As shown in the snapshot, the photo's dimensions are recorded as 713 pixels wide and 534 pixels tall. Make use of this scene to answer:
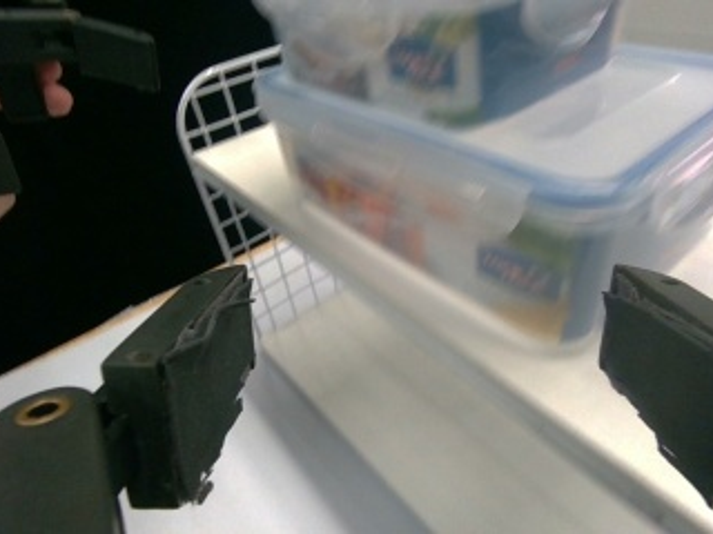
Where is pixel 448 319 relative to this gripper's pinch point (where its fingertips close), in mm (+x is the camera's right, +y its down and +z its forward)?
(19, 14, 71)

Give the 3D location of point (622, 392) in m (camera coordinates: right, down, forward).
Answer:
(0.050, 0.024, 0.088)

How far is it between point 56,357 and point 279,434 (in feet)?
0.914

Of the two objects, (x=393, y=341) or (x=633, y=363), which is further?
(x=393, y=341)

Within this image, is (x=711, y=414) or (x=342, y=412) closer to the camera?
(x=711, y=414)

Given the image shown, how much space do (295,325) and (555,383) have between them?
0.343m

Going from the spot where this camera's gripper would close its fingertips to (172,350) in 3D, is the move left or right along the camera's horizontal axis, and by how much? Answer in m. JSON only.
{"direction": "left", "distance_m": 0.042}

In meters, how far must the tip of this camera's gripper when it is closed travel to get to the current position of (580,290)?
0.062

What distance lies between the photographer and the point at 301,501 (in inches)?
13.70

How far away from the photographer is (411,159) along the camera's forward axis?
16.8 centimetres

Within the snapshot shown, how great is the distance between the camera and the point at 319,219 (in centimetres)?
25.3

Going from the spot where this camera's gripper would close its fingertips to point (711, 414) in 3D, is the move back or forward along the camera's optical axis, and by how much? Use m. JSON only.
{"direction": "back", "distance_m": 0.045}

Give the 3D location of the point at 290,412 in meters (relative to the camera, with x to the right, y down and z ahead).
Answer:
(-0.054, 0.122, 0.410)

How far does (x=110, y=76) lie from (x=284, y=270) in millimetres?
339

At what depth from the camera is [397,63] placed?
17.0cm

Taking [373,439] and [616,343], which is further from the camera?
[373,439]

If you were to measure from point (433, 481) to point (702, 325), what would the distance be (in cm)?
29.0

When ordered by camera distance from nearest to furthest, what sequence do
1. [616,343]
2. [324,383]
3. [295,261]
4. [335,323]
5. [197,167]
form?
[616,343], [197,167], [324,383], [335,323], [295,261]

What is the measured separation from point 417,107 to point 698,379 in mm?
131

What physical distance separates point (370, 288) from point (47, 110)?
0.191 m

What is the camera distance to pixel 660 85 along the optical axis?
17.2 cm

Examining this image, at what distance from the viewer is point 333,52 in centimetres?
19.3

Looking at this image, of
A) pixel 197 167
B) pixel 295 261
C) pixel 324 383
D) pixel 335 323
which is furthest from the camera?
pixel 295 261

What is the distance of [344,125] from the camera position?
7.59 inches

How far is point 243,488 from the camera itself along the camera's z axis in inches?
14.36

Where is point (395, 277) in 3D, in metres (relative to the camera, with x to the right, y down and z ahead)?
(0.017, 0.004, 0.206)

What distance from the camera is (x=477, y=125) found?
0.532 feet
